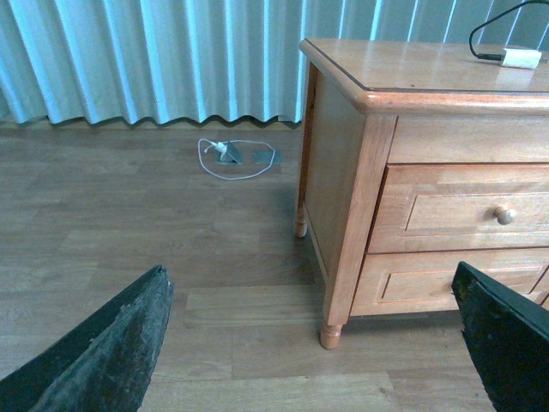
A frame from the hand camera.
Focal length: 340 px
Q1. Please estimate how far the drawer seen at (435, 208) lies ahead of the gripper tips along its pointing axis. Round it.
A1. Around 13 in.

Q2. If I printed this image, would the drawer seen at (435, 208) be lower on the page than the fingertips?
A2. No.

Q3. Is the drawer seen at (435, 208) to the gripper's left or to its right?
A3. Right.

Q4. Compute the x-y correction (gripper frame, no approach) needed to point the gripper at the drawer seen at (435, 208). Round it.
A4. Right: 9 in and down: 7 in.

